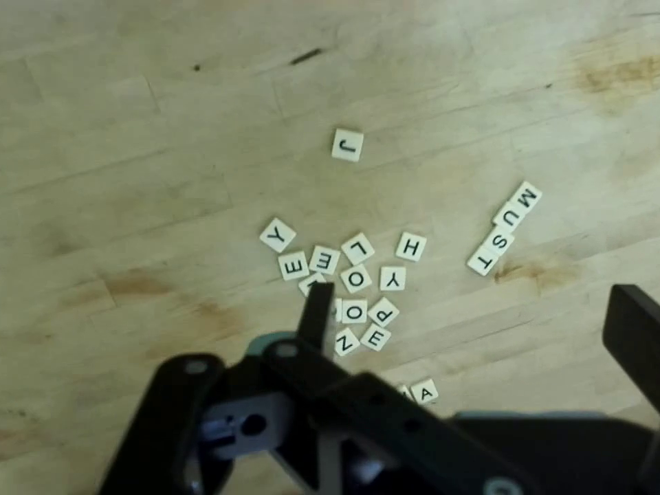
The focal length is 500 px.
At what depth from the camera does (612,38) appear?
331 mm

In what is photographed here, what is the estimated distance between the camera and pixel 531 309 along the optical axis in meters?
0.398

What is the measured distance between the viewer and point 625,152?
0.359 meters

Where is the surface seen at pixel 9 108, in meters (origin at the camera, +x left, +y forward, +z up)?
(0.190, 0.319, 0.083)

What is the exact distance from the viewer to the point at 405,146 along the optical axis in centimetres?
34.5

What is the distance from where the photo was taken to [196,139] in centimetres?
33.3

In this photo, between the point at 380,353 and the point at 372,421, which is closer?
the point at 372,421

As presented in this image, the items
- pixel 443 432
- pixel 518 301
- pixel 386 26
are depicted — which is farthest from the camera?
pixel 518 301

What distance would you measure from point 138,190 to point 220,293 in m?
0.088

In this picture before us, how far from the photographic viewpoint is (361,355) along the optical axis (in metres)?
0.398

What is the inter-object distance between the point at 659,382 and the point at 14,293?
377 mm

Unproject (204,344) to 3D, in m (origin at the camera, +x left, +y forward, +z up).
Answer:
(0.092, 0.383, -0.072)

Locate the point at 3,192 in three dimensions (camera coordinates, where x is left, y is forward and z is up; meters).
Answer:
(0.204, 0.336, 0.034)

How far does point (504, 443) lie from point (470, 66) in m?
0.297

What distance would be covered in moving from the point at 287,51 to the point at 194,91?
0.205 feet

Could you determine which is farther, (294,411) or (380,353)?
(380,353)

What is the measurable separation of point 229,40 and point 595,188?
279 millimetres

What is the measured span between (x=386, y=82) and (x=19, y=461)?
392 mm

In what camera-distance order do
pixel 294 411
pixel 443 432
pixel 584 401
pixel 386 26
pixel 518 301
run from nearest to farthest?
pixel 443 432
pixel 294 411
pixel 386 26
pixel 518 301
pixel 584 401

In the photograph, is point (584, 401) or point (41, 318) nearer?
point (41, 318)

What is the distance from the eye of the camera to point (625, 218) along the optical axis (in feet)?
1.239

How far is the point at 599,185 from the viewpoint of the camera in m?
0.366

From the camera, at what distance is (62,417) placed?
1.294ft
